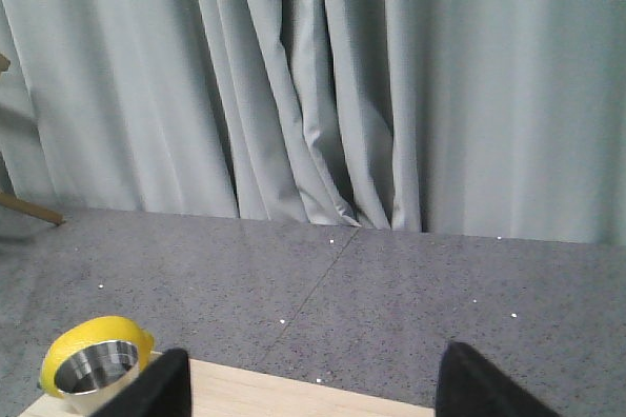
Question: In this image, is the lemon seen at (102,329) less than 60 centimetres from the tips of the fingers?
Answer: yes

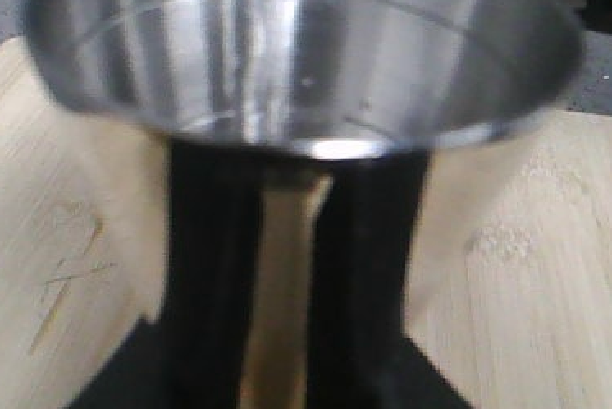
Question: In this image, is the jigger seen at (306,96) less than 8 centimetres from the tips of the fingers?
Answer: yes

